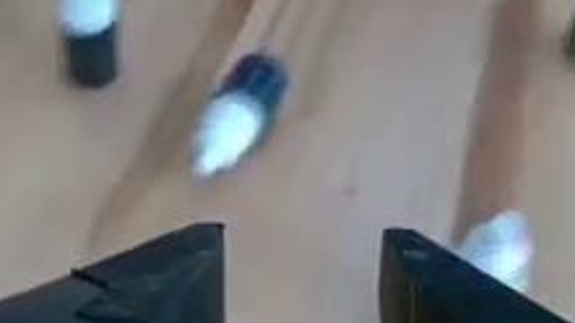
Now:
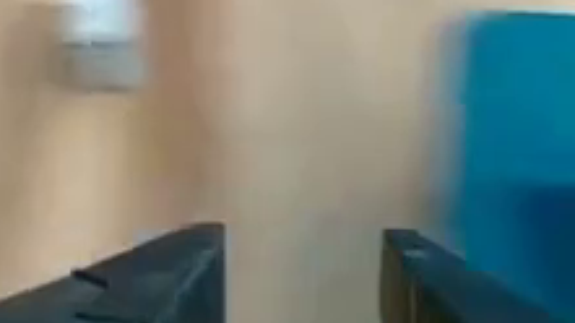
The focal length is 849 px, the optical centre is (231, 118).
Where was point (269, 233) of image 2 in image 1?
out of view
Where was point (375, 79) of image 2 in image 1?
out of view
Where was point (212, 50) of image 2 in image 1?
out of view
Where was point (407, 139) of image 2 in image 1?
out of view
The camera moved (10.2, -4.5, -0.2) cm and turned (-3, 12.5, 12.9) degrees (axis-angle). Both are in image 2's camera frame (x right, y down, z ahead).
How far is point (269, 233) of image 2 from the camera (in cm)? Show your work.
Same point in image 1: out of view, so can't triangulate
Depth by eye ~ 28.0 cm
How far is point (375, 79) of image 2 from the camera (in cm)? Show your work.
Same point in image 1: out of view, so can't triangulate
Depth by eye ~ 33.5 cm
